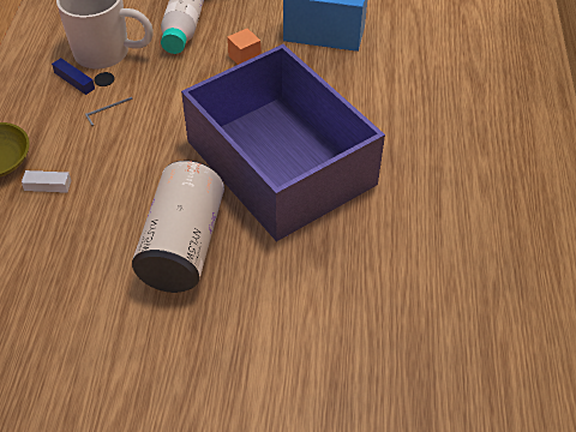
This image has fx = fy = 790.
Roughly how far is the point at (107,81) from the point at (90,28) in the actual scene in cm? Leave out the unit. 6.8
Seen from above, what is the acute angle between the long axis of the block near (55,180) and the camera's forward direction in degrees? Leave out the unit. 88
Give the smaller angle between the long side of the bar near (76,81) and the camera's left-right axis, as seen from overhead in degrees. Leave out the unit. 41
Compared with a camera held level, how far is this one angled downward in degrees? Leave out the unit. 51
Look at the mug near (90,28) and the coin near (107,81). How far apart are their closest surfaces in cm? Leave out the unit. 1.0
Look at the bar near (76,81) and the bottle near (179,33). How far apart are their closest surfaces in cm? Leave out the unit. 9.8
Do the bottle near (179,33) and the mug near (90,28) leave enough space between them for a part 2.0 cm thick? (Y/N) N
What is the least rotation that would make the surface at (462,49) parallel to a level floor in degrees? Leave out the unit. 0
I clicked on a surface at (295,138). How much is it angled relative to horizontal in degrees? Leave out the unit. 0
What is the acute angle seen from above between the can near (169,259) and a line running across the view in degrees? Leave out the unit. 81
